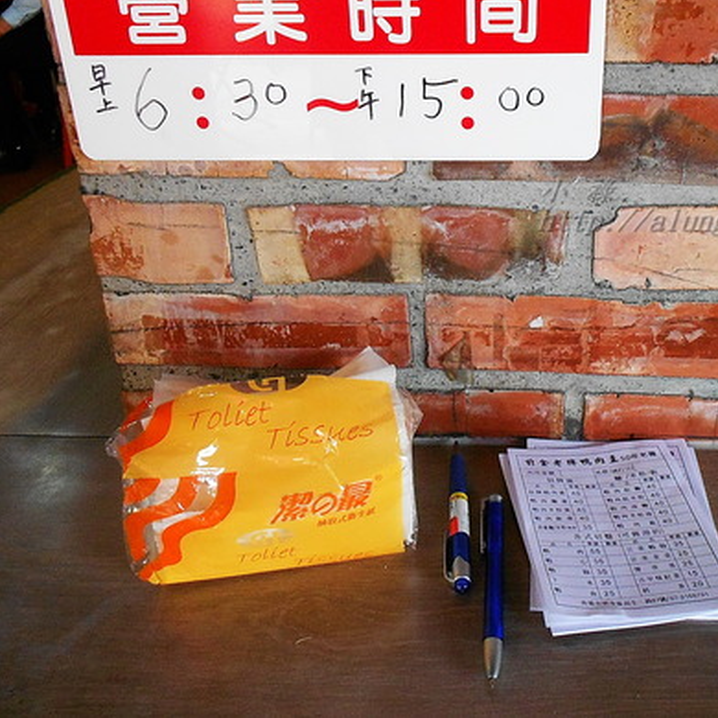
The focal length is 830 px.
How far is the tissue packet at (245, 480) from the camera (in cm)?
48.7
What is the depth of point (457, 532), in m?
0.502
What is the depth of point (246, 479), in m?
0.446
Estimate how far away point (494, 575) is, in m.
0.452
